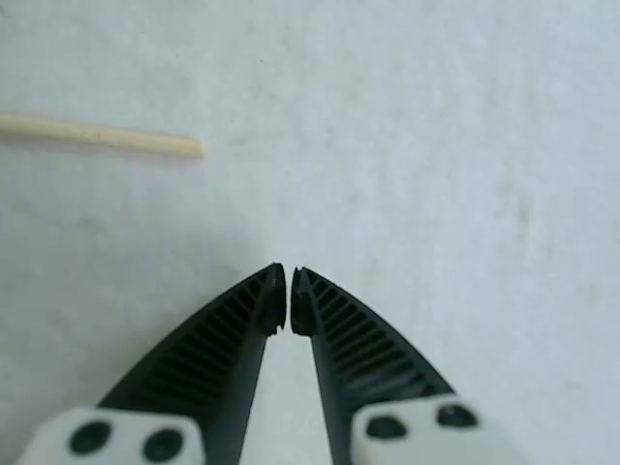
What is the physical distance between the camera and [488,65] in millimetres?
218

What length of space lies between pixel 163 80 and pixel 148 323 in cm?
9.2

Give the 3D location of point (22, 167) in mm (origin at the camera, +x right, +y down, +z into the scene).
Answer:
(-98, -21, 154)

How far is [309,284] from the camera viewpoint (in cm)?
12.8

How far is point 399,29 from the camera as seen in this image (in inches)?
7.89

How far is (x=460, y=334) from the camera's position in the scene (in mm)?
226

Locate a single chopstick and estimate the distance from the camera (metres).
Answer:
(102, 136), 0.159 metres

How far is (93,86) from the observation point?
160mm

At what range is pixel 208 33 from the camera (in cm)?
17.1

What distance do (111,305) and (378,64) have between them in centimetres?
15.0

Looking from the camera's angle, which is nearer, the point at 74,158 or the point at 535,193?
the point at 74,158

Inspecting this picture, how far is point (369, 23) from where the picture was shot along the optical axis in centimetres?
19.6

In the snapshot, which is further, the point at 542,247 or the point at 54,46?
the point at 542,247

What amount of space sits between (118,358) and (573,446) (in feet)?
0.86

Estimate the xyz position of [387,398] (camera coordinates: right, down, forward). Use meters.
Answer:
(0.016, 0.034, 0.086)

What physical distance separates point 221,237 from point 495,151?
0.15 metres

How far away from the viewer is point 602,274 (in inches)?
10.20
